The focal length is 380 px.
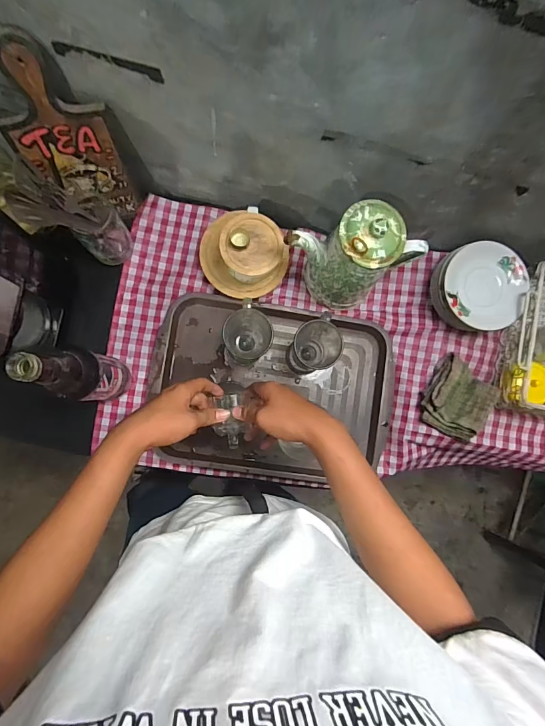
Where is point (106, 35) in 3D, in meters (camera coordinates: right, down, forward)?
(-0.181, -0.357, 0.434)

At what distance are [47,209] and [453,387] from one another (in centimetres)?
70.1

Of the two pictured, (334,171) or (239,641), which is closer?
(239,641)

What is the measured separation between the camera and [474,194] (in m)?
0.576

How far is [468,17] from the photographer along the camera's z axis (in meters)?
0.343

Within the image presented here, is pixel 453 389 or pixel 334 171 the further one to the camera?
pixel 453 389

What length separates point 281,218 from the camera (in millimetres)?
721

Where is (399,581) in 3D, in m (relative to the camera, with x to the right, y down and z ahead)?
(0.120, 0.208, 0.356)

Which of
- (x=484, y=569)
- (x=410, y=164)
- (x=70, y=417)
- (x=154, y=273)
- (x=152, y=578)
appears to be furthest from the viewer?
(x=484, y=569)

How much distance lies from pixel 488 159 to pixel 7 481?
159.6 centimetres

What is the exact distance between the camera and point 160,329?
68.9 centimetres

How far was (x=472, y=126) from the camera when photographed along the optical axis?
1.490ft

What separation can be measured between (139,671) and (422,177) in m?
0.628

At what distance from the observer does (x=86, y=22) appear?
0.423m

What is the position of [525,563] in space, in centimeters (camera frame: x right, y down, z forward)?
(101.3, 80.6, 151.0)

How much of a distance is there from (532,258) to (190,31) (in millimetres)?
616

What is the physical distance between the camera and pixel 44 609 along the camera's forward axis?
0.330 m

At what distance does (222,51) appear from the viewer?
1.377ft

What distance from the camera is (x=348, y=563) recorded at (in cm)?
35.2

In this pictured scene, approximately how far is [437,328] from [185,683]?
26.09 inches

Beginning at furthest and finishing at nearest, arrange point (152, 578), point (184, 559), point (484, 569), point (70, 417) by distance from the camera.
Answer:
1. point (484, 569)
2. point (70, 417)
3. point (184, 559)
4. point (152, 578)

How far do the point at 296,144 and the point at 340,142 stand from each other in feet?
0.198
